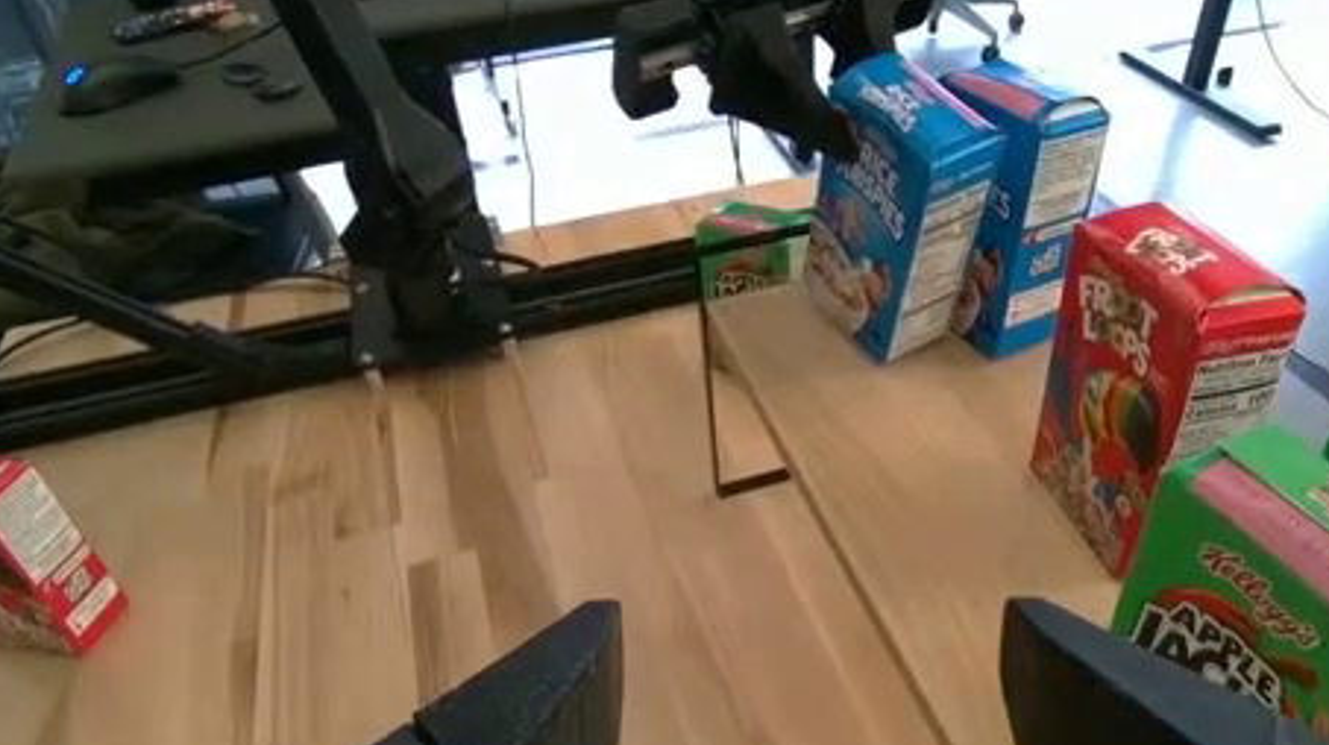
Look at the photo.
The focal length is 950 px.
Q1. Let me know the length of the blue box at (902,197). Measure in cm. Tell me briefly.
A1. 12.7 cm end to end.

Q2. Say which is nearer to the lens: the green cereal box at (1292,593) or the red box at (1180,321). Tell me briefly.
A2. Going with the green cereal box.

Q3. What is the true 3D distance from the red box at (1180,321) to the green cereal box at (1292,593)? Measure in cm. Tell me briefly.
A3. Straight line: 11.3 cm.

